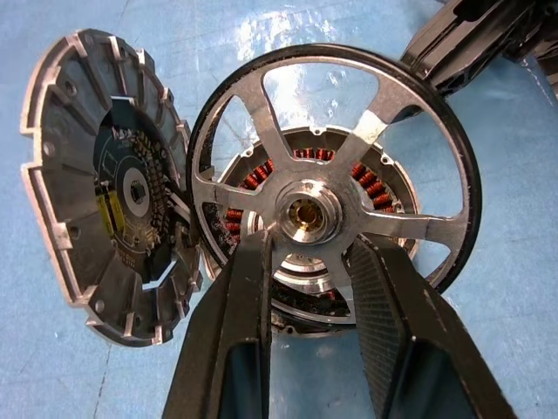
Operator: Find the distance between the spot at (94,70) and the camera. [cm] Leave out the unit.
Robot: 9.2
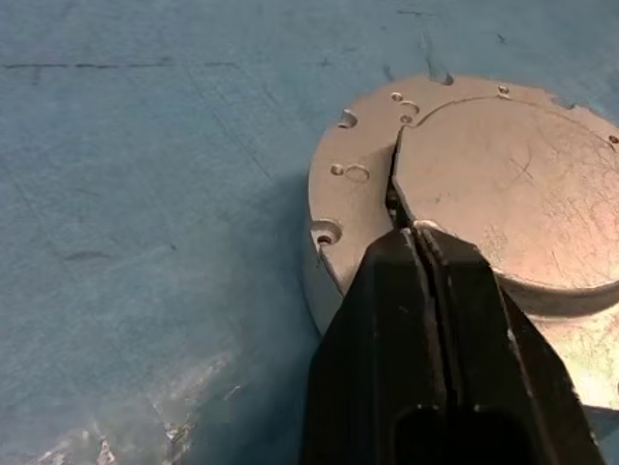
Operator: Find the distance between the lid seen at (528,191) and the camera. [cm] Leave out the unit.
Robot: 11.6
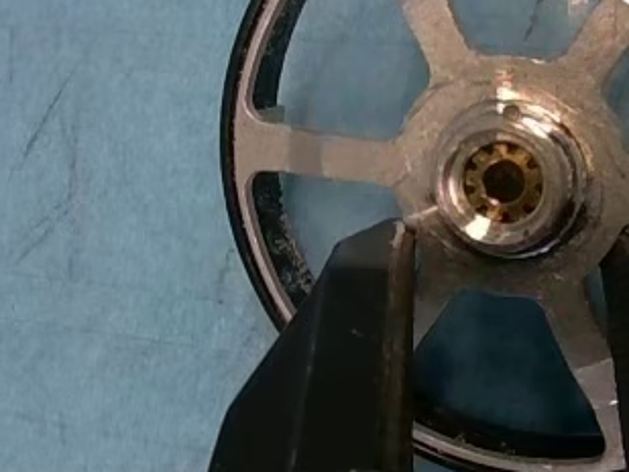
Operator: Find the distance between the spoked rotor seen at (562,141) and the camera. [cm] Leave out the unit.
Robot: 8.9
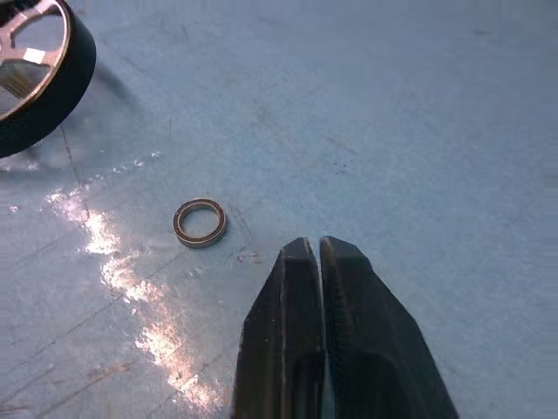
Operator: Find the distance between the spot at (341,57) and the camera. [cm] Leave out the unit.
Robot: 18.2
